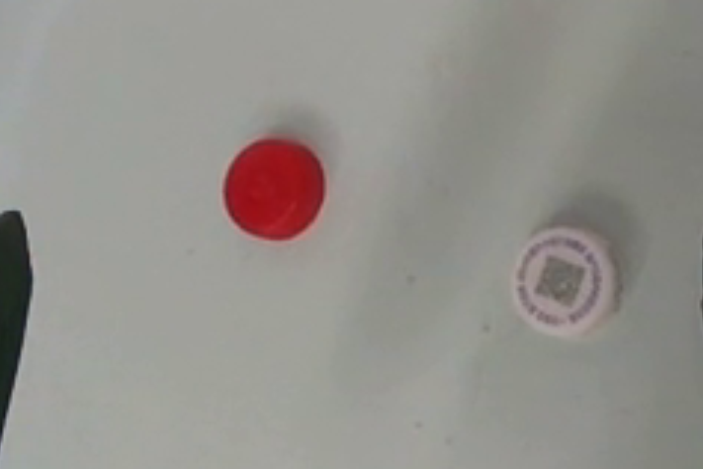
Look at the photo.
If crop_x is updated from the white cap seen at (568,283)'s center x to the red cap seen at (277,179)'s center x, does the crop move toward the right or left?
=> left
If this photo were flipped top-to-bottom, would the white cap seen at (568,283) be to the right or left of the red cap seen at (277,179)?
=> right
